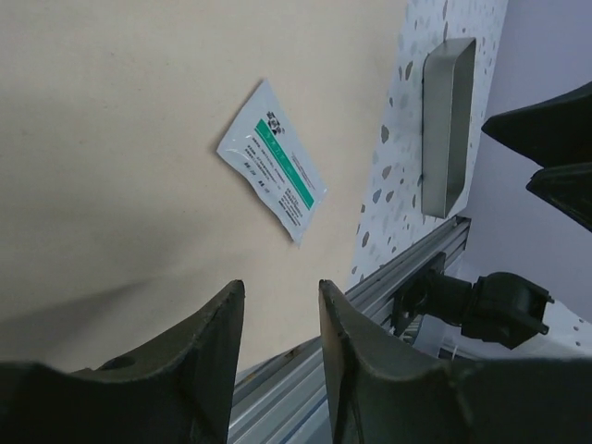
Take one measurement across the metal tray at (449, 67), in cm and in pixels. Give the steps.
True size ≈ 20.2 cm
Edges: (437, 216), (451, 39)
Apparent size = √((451 - 437)² + (216 - 39)²) = 178 px
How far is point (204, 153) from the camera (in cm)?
16.3
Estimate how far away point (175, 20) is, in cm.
13.7
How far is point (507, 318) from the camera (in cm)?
42.8
